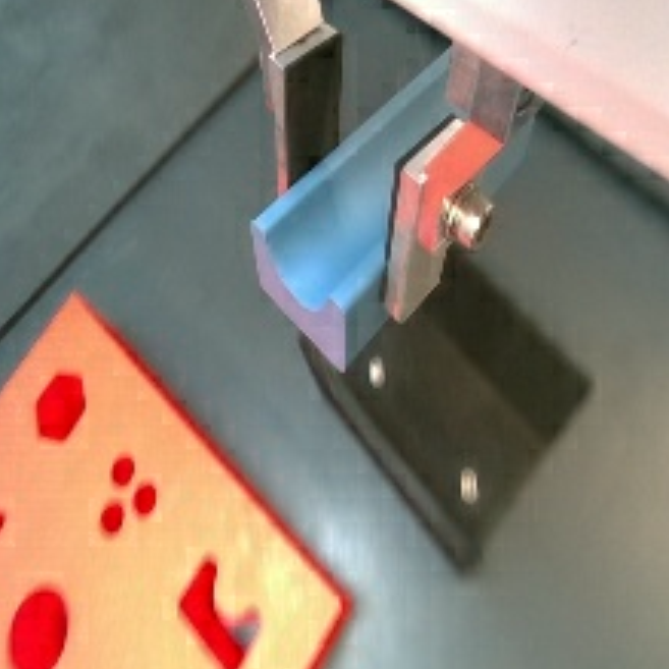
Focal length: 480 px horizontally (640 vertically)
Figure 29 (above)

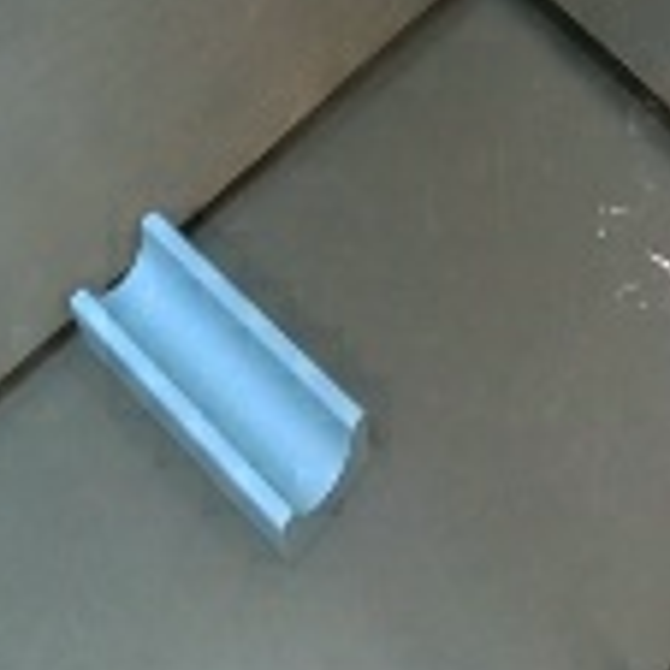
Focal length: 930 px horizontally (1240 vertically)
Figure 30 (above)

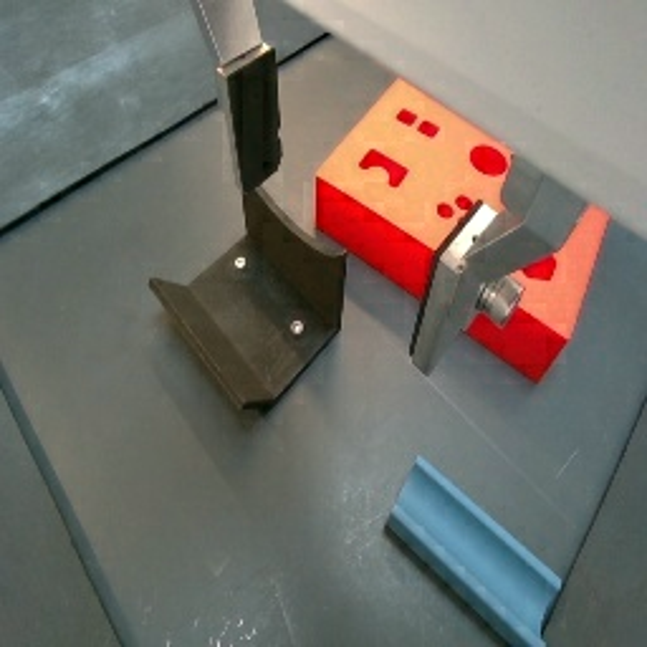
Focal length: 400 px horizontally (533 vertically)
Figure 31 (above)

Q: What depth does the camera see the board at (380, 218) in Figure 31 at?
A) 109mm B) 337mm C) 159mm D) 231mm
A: B
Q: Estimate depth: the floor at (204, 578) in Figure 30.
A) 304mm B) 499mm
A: A
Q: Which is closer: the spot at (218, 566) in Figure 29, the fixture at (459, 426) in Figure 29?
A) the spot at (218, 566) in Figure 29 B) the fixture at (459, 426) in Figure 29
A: A
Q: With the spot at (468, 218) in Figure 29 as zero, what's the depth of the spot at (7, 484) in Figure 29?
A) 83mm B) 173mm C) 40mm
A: B
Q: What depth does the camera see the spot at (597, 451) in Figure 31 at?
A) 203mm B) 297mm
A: B
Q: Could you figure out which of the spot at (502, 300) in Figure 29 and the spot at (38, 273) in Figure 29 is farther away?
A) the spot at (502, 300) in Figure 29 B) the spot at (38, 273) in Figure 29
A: B
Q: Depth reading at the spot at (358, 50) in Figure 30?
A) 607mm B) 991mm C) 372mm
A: C
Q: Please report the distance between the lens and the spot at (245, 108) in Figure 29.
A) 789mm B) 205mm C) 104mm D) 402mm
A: D
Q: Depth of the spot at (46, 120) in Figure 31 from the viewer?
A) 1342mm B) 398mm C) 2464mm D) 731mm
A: B
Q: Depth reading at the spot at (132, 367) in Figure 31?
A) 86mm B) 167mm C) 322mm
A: C
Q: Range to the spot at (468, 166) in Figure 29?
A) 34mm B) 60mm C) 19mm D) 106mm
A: D
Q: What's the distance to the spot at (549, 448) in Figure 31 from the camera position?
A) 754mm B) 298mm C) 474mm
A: B
